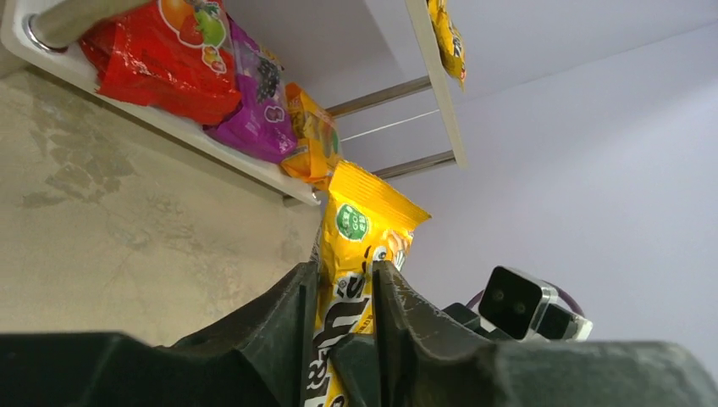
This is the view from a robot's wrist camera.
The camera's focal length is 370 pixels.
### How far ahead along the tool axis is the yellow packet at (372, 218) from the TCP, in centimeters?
1.8

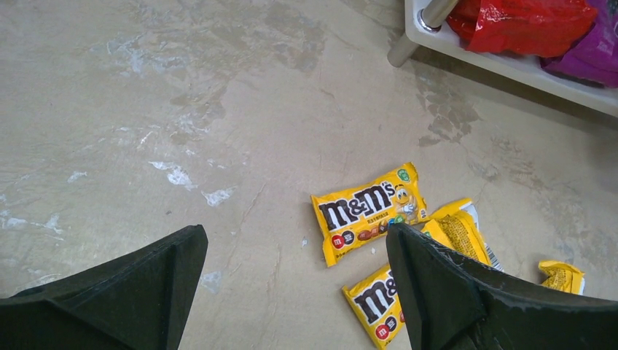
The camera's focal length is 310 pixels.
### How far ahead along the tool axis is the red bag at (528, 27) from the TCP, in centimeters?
23.2

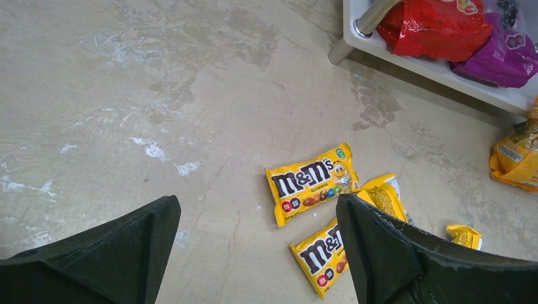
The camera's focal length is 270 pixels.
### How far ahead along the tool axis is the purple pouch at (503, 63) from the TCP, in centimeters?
27.1

